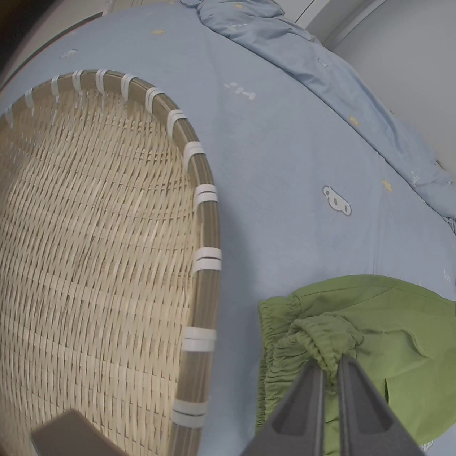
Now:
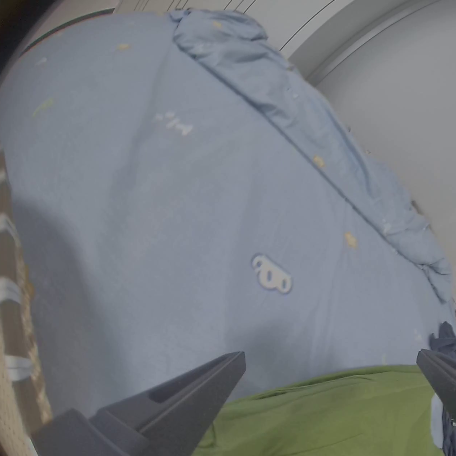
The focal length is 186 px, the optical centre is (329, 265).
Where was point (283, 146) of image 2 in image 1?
[324, 108]
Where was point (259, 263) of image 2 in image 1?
[327, 192]
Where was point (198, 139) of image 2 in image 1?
[264, 103]
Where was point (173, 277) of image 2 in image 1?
[274, 194]
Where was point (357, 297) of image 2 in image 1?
[397, 229]
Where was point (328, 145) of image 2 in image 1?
[360, 107]
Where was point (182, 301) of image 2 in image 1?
[283, 210]
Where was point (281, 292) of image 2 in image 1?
[345, 214]
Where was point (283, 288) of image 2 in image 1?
[346, 212]
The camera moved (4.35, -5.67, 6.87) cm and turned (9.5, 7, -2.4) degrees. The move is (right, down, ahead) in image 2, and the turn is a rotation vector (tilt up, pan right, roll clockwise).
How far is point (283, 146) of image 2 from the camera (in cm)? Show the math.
Same point in image 1: (324, 108)
Lens distortion: too large to triangulate
Estimated depth ≈ 30.4 cm
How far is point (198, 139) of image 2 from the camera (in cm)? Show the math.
Same point in image 1: (264, 103)
Lens distortion: too large to triangulate
Estimated depth ≈ 17.1 cm
